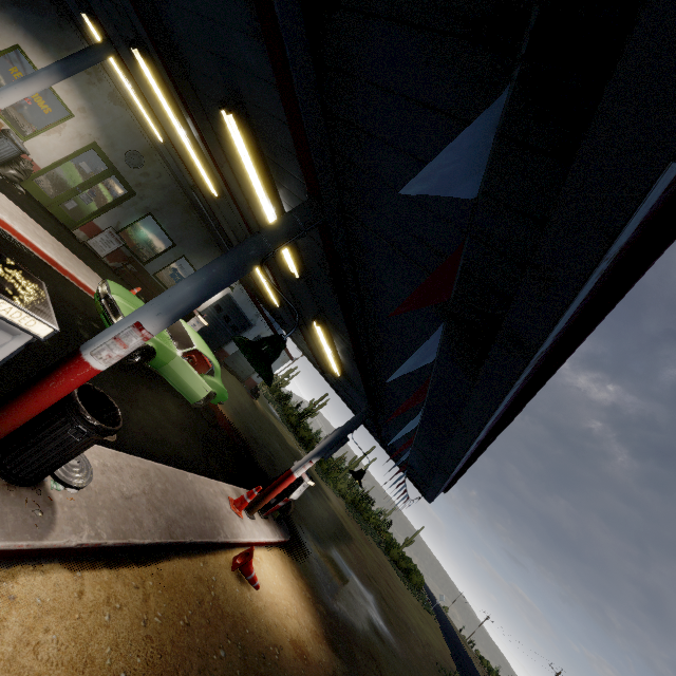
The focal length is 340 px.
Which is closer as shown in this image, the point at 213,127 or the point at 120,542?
the point at 120,542

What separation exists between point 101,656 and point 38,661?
1.96 ft

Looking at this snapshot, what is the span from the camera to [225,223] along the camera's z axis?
1084cm

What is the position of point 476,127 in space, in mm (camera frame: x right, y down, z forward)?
(389, -591, 947)

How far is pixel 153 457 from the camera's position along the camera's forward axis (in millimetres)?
6309

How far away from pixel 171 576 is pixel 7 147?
38.0 feet

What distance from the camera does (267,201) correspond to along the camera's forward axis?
4.95 metres

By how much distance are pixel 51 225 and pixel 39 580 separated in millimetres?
10935

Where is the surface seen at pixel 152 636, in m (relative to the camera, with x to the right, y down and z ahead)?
(-1.99, 3.20, 3.63)

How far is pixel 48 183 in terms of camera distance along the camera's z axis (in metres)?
10.7

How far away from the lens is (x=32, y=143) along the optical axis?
981 cm

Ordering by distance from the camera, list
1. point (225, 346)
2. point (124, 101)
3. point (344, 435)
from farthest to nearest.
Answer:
1. point (225, 346)
2. point (124, 101)
3. point (344, 435)

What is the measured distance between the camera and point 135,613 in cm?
365

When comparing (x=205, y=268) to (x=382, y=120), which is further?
(x=205, y=268)

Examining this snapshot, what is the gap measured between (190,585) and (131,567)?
3.45ft

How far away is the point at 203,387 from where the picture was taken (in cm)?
935

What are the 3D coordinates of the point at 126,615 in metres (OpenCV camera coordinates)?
(-2.22, 2.90, 3.54)

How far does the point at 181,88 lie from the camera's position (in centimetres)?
495

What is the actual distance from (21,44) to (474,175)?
13.3 m

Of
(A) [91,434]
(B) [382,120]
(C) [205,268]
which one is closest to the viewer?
(B) [382,120]

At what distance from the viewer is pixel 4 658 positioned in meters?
2.46

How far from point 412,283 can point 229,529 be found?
6.11m

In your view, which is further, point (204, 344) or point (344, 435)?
point (204, 344)
